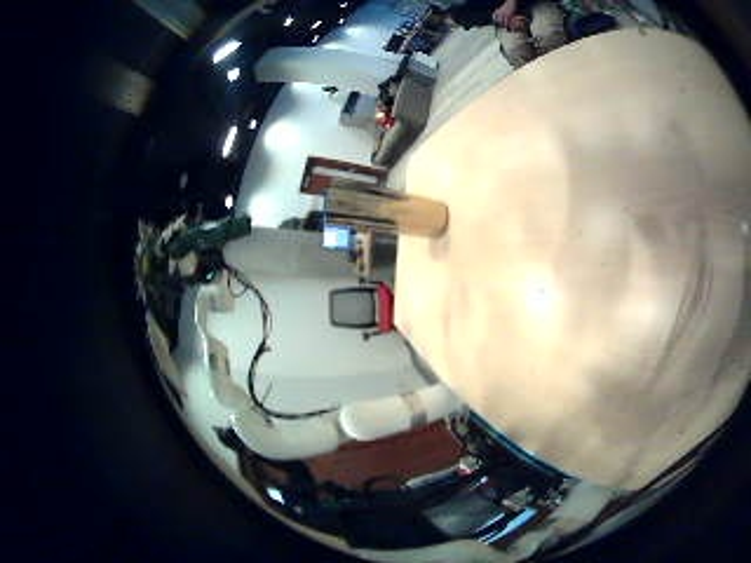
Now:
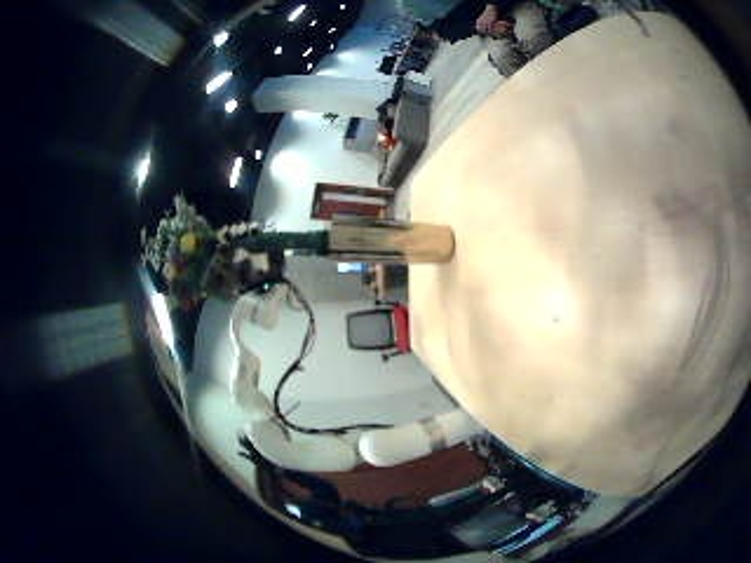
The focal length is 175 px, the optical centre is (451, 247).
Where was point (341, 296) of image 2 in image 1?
[325, 272]
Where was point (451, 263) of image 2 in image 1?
[441, 244]
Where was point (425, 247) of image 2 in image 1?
[419, 219]
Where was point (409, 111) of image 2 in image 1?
[411, 91]
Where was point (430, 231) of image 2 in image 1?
[425, 204]
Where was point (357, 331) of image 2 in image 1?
[340, 309]
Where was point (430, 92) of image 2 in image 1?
[435, 75]
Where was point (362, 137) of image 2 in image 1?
[360, 112]
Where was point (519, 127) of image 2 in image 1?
[523, 118]
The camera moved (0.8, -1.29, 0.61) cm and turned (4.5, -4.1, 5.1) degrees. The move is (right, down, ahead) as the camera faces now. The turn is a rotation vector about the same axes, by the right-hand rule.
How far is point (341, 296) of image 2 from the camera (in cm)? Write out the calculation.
Same point in image 1: (325, 272)
Lens distortion: too large to triangulate
Depth by eye ≈ 218.9 cm
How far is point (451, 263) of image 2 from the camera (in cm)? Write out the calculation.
Same point in image 1: (441, 244)
Lens distortion: small
Corrected for the turn = (441, 244) rotated by (-4.5, 4.1, -5.1) degrees = (454, 258)
Parallax in y = 258 - 263 = -5 px, too small to triangulate
Depth by eye ≈ 43.8 cm
